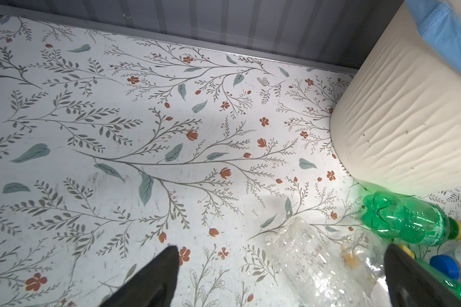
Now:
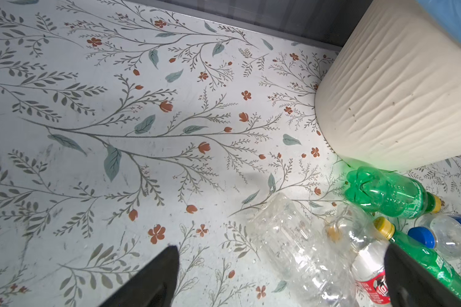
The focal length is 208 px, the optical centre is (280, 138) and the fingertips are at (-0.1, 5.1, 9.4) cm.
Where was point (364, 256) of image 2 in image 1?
[382, 286]
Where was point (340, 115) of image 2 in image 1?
[354, 140]
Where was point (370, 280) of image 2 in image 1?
out of view
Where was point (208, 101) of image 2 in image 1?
[229, 129]
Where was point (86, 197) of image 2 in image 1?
[123, 221]
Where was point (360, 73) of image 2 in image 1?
[372, 102]
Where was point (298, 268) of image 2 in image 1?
[317, 292]
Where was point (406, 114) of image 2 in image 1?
[420, 142]
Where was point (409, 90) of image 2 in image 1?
[422, 120]
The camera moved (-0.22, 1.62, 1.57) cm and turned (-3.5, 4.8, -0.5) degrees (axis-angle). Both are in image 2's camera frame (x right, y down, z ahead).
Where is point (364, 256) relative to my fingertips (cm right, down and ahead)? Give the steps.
Same point in image 1: (382, 286)
Lens distortion: small
Without the rotation = (382, 286) rotated by (3.5, -4.8, 0.5) degrees = (357, 264)
Disparity in y = 264 - 256 = 8 px, too small to triangulate
Depth by eye ≈ 24.4 cm
Right of the camera ≈ 9.8 cm
Down from the camera ≈ 13.0 cm
From the fingertips = (right, down, depth) - fingertips = (9.8, 13.0, 24.4) - (-0.1, 5.1, 9.4) = (9.9, 7.9, 15.0) cm
If I closed now, would that point be between the fingertips? no
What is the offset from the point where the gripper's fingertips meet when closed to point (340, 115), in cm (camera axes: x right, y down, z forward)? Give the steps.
Same point in image 1: (354, 140)
Lens distortion: small, but non-square pixels can throw off triangulation
Depth by eye ≈ 31.1 cm
Right of the camera ≈ 8.9 cm
Down from the camera ≈ -3.3 cm
From the fingertips = (right, down, depth) - fingertips = (8.9, -3.3, 31.1) - (-0.1, 5.1, 9.4) = (9.0, -8.4, 21.7) cm
If I closed now, would that point be between the fingertips? no
